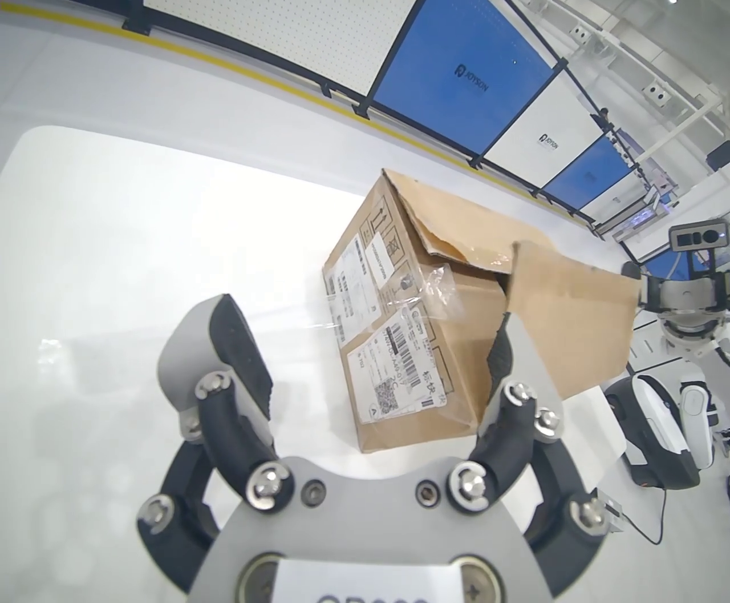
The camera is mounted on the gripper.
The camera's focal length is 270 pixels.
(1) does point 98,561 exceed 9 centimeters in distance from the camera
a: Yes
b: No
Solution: a
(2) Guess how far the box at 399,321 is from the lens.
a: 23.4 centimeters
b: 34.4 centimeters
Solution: a
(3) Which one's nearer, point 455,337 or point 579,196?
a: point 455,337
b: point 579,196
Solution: a
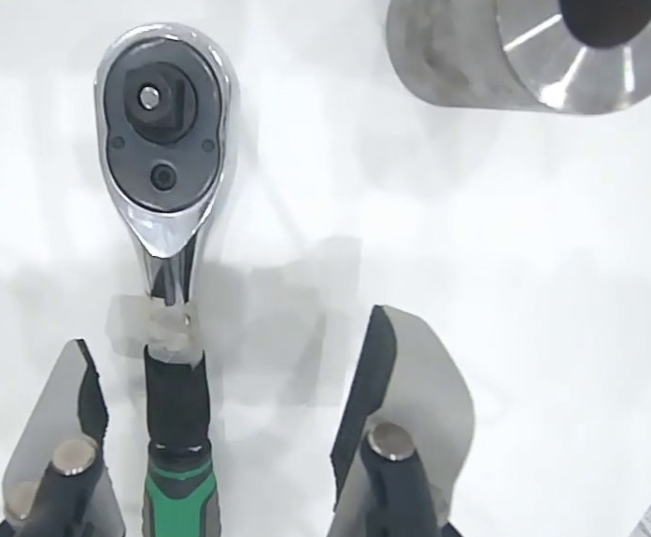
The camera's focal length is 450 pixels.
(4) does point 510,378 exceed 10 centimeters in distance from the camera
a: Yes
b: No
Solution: a
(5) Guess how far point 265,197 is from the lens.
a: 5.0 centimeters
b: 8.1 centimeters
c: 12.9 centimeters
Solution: c
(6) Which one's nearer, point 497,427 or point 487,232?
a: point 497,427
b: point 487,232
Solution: b
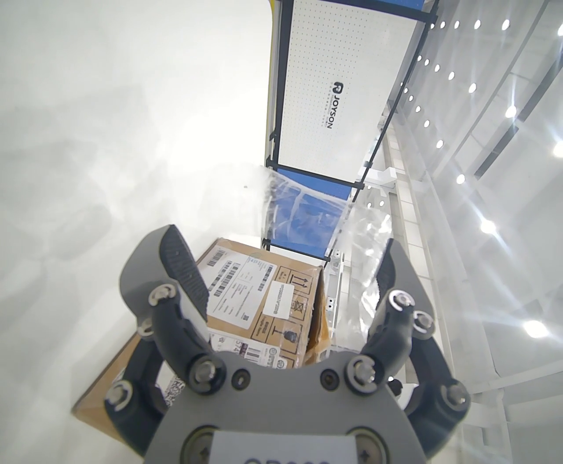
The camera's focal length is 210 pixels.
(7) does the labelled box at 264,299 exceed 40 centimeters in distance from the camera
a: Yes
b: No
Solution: b
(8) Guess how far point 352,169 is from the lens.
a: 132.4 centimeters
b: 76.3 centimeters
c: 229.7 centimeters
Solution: c
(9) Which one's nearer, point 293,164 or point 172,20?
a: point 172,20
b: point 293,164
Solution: a
